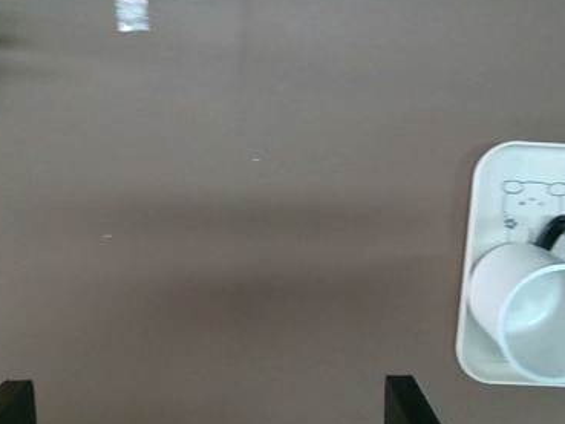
[request] If you convert top-origin pixel y to y-up coordinates using y' = height - y, which has the larger y', the black loop handle at pixel (558, 225) or the cup at pixel (547, 306)? Format: JSON
[reply] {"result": "the black loop handle"}
[request] Compared with panning right, does panning the camera left carry more or less chance of the black loop handle at pixel (558, 225) blocking the middle of the view? Format: JSON
[reply] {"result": "less"}
